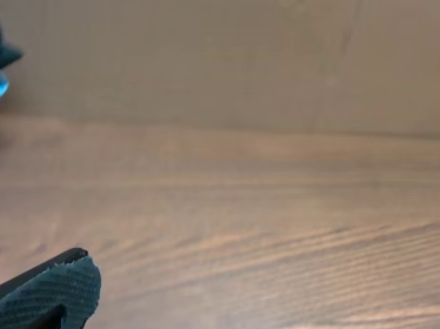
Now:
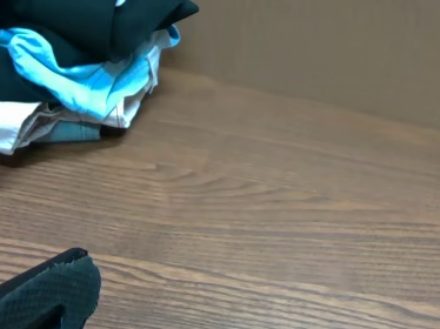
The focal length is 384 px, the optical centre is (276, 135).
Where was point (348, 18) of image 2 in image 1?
[198, 41]
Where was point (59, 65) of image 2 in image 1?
out of view
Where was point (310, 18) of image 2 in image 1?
[158, 45]
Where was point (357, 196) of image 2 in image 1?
[227, 228]
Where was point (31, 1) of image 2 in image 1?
out of view
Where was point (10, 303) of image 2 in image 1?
on the gripper
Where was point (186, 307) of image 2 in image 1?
out of view
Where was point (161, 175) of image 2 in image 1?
[1, 259]
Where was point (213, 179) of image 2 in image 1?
[68, 247]
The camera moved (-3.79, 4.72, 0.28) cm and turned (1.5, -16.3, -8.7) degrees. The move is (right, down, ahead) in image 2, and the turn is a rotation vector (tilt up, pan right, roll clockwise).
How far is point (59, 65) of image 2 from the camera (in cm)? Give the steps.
Match in image 1: out of view, so can't triangulate
Depth ≈ 32.0 cm
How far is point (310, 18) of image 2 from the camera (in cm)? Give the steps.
Match in image 1: (158, 45)
Lens distortion: small
With the camera's turn undone = (158, 45) rotated by (-1.5, 16.3, 8.7) degrees = (284, 51)
Parallax in y = 51 - 18 = 33 px
Pixels from centre = 51 - 135 = -84 px
Depth = (focal length * move down - pixels from centre * move ahead) / parallax = (384 * 4.72 - (-84) * 0.28) / 33 = (1812.48 - (-23.52)) / 33 = 1836 / 33 = 55.6 cm
